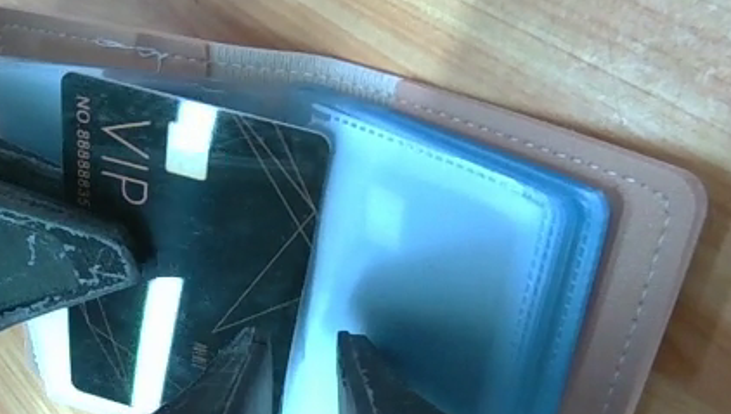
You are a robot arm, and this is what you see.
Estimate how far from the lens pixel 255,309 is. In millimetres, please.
157
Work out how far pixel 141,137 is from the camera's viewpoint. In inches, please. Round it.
6
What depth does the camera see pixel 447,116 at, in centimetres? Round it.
14
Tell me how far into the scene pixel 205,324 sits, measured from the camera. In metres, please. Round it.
0.16
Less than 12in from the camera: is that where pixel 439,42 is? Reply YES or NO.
YES
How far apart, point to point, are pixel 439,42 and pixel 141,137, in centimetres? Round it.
6
